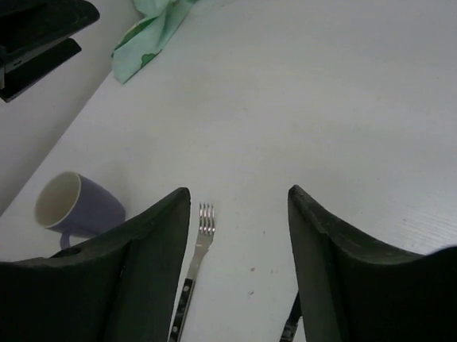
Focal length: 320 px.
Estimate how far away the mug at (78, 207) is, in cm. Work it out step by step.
True size ≈ 8.4 cm
Endpoints: (53, 231), (102, 187)
Size in pixels = sqrt((102 - 53)^2 + (231 - 187)^2) = 66 px
Depth = focal length * true size / size in pixels = 320 * 8.4 / 66 = 40.7 cm
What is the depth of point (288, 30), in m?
0.570
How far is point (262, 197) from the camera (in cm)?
42.3
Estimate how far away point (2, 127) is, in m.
0.600
